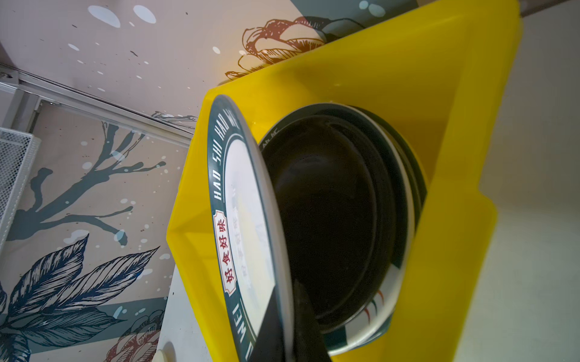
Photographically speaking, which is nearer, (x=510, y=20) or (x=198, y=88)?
(x=510, y=20)

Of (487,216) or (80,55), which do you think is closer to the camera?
(487,216)

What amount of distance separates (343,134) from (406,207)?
5.6 centimetres

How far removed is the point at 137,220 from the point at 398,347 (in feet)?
2.257

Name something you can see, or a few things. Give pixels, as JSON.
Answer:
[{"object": "yellow plastic bin", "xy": [408, 78]}]

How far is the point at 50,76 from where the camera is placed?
0.427m

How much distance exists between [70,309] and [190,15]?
683mm

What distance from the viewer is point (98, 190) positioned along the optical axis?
52.2 cm

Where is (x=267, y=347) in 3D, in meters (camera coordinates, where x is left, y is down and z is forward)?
(0.007, 0.047, 0.060)

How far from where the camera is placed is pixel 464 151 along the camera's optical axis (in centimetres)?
7.5

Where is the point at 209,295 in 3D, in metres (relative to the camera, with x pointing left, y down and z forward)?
(0.088, 0.121, 0.223)

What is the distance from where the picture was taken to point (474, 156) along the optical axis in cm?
7.3

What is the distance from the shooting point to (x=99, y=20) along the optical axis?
263 millimetres

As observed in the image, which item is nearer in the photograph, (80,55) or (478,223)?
(478,223)

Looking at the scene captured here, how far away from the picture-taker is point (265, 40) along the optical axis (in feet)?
0.792

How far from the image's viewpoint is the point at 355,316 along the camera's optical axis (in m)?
0.119

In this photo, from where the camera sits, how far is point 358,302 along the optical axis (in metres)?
0.118
